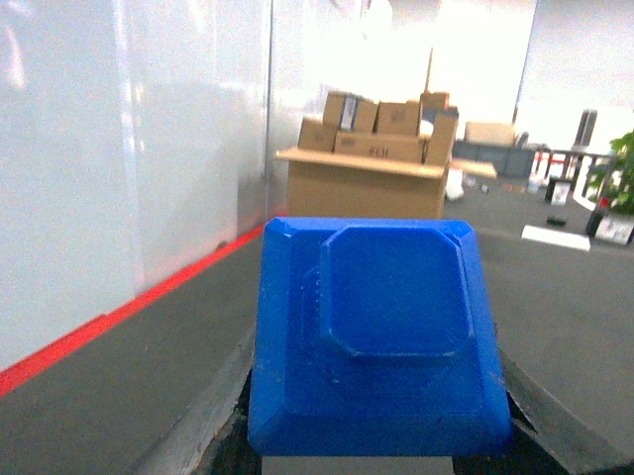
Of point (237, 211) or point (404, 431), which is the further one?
point (237, 211)

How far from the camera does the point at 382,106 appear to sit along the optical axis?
117.4 centimetres

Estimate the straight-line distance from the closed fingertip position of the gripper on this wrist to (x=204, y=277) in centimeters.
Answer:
86.4

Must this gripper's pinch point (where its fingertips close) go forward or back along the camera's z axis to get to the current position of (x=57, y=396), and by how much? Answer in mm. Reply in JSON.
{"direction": "forward", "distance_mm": 429}

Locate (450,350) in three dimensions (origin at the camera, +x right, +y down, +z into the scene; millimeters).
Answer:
(20, 17, 65)

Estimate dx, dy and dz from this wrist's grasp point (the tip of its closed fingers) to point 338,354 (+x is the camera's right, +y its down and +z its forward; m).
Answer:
(-0.007, -0.006, -0.036)

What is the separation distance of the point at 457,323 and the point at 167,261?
3.026 ft

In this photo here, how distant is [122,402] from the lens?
0.529 m

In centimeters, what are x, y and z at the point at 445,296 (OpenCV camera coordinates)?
(2.0, 0.8, 6.9)

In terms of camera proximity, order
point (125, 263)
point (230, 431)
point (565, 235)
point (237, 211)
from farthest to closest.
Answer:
point (565, 235)
point (237, 211)
point (125, 263)
point (230, 431)

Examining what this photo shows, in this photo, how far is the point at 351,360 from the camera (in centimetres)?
6.4

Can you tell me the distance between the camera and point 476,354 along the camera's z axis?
0.069 metres

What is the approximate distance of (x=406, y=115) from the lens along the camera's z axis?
115.7cm

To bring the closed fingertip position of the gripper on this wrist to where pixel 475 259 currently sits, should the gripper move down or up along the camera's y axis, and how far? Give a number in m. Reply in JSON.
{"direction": "up", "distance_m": 0.020}

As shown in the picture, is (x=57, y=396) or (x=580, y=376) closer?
(x=57, y=396)

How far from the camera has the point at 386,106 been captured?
3.839 feet

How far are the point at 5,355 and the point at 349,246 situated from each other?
2.292ft

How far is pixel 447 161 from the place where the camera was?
1117 millimetres

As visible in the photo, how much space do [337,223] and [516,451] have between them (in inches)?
1.89

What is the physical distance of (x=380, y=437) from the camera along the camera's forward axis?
66mm

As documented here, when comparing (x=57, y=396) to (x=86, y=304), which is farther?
(x=86, y=304)

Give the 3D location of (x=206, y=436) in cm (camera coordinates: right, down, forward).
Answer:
(-1.9, 2.9, 6.1)

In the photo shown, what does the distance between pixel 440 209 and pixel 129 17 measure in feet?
2.793

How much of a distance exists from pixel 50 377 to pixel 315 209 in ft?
2.733

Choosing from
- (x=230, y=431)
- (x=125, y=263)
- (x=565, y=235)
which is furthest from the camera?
(x=565, y=235)

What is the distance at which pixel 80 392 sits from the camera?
1.768 ft

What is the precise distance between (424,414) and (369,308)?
0.75 inches
